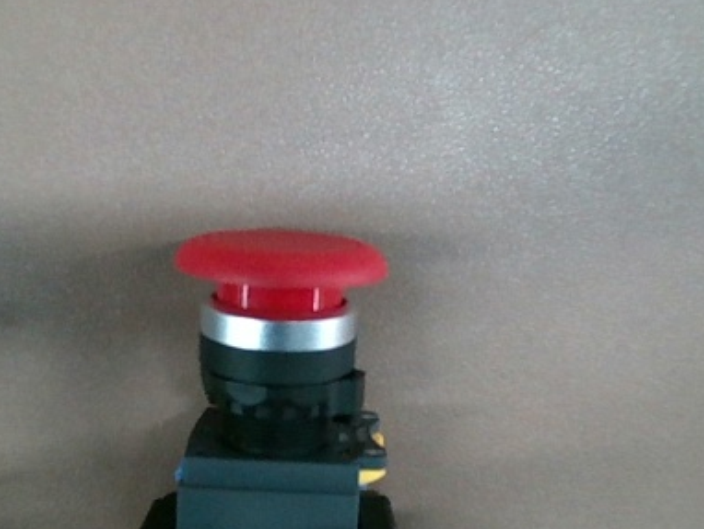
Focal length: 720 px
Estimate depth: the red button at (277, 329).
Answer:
12.6 cm
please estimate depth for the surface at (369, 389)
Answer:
15.6 cm
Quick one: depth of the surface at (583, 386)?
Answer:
15.9 cm
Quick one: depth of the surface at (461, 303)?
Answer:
15.6 cm
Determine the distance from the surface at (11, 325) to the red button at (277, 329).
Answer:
6.5 cm
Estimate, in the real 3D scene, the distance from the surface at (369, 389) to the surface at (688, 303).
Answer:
7.2 cm
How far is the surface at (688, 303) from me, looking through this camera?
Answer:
15.9 cm
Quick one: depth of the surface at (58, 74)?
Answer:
14.5 cm
